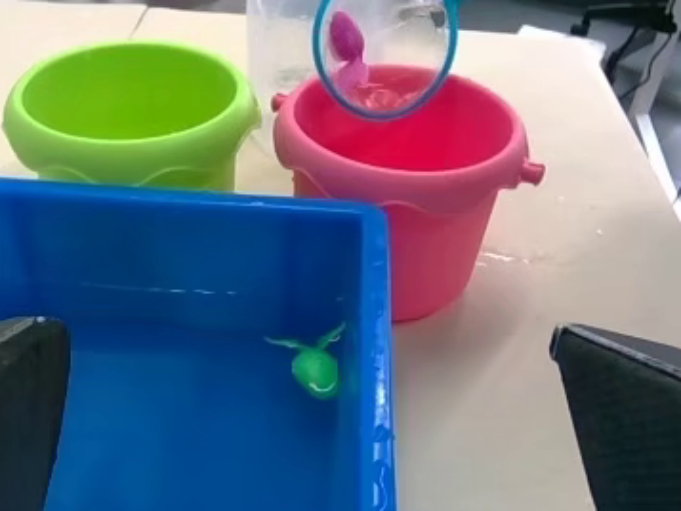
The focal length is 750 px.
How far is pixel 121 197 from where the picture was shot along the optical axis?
29.9 cm

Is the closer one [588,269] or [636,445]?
[636,445]

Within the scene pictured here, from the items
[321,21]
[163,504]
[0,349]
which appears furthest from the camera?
[321,21]

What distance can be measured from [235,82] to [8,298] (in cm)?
14.3

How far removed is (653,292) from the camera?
0.40 meters

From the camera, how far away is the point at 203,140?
0.32 meters

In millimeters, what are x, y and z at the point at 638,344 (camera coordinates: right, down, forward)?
(33, 10, 87)

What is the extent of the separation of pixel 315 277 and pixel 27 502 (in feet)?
0.77

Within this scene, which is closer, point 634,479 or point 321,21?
point 634,479

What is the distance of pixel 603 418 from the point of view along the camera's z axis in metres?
0.09

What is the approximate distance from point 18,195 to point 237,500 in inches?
5.89

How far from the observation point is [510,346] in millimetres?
357

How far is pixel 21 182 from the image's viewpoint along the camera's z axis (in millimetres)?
301

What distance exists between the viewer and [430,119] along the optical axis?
1.291 ft

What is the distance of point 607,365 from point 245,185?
34.9 centimetres

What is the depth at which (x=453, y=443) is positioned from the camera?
11.91 inches

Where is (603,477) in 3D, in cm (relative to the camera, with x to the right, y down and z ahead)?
(3.0, 2.6, 8.8)

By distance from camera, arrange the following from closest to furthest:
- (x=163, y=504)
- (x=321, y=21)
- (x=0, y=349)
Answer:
1. (x=0, y=349)
2. (x=163, y=504)
3. (x=321, y=21)

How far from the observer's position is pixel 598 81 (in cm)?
61.8

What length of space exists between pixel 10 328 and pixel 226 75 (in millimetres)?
301

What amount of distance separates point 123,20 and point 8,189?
0.41 meters

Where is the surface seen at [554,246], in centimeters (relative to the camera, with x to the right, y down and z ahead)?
(11.6, -0.4, 42.4)

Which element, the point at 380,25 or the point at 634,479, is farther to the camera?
the point at 380,25
